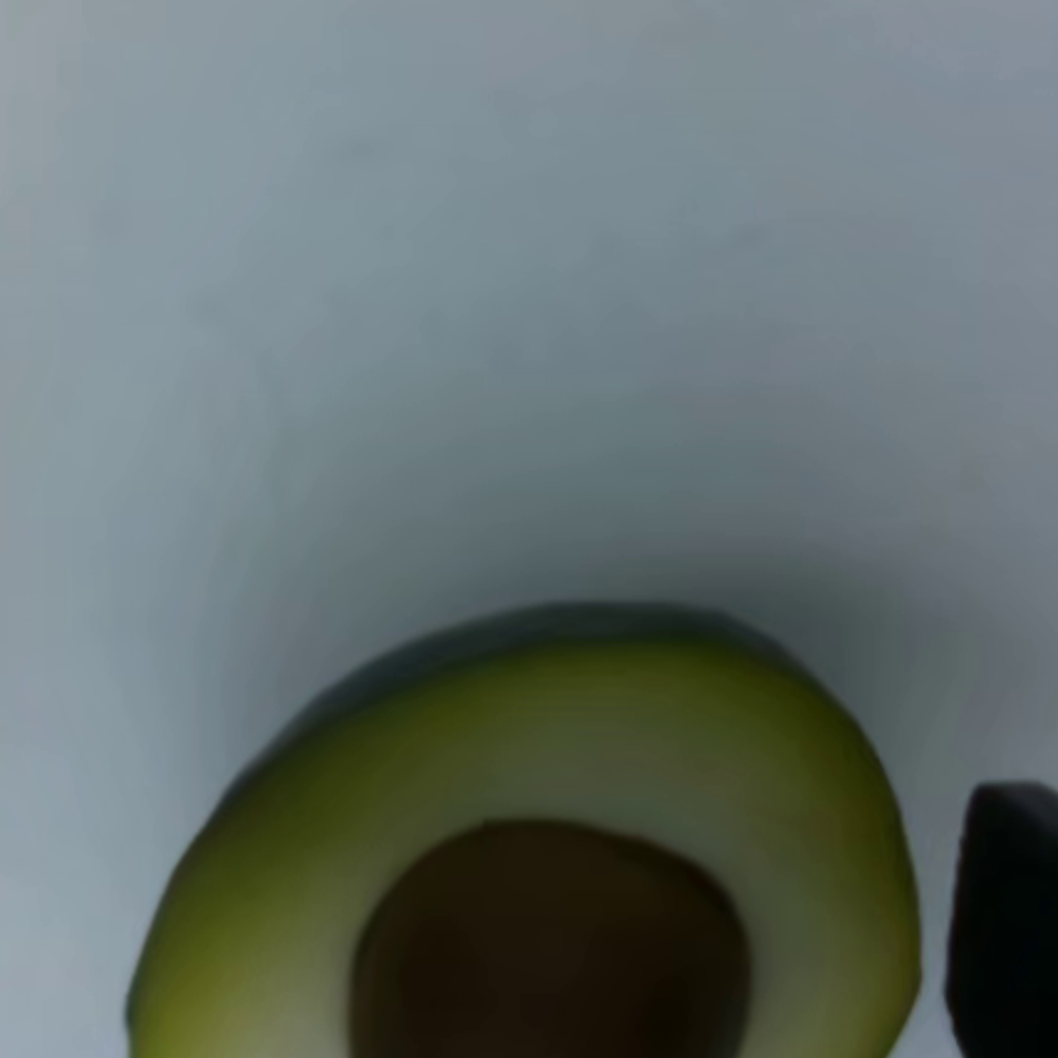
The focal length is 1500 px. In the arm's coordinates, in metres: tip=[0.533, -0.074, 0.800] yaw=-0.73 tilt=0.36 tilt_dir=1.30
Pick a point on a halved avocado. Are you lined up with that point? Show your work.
Halved avocado: pixel (576, 838)
Where the gripper would land: (388, 777)
Offset right in the image ≈ 0.017 m
Offset up in the image ≈ -0.005 m
Image right, in the arm's axes = (cos(yaw), sin(yaw)) = (cos(-0.73), sin(-0.73)) = (0.745, -0.667)
Image up, in the arm's axes = (-sin(yaw), cos(yaw)) = (0.667, 0.745)
Move = offset right × image right + offset up × image up = 0.017 × (0.745, -0.667) + (-0.005) × (0.667, 0.745) = (0.009, -0.015) m
New position = tip + move = (0.533, -0.074) + (0.009, -0.015) = (0.542, -0.089) m
Length of the move = √(0.009² + (-0.015)²) = 0.017 m
Lined up (within 0.02 m)? 0.017 < 0.02, so yes
